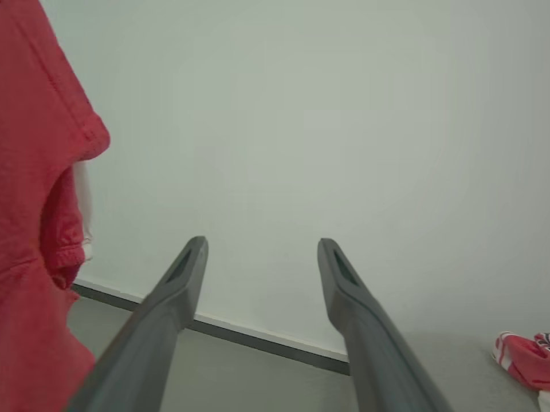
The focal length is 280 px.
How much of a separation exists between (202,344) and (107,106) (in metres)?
0.72

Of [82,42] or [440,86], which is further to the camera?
[82,42]

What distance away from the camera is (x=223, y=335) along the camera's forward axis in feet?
2.66

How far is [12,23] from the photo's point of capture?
14.7cm

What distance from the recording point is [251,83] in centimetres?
66.7

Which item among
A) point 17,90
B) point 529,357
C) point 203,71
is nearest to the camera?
point 17,90

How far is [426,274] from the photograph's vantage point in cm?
66.2

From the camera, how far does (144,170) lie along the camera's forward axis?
0.76 m

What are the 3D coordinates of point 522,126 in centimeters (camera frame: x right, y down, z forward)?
(50.1, -16.1, 57.2)

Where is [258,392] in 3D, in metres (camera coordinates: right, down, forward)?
(-0.043, 0.466, 0.657)

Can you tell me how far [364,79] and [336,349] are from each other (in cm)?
68.2

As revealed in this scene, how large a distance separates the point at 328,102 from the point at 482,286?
55.8 cm

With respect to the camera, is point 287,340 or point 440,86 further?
point 287,340

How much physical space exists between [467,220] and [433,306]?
0.739ft

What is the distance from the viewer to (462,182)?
2.005 ft

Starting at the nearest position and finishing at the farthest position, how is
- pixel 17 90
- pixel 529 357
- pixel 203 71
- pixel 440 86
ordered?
1. pixel 17 90
2. pixel 529 357
3. pixel 440 86
4. pixel 203 71

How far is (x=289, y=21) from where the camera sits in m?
0.63

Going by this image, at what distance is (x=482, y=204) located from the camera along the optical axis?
61.1 cm

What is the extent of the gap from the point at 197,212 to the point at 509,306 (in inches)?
31.61

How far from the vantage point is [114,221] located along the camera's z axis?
81.7cm

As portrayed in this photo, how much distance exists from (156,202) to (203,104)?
0.973 feet

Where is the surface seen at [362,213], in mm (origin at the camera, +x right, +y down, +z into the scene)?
(205, 18, 667)
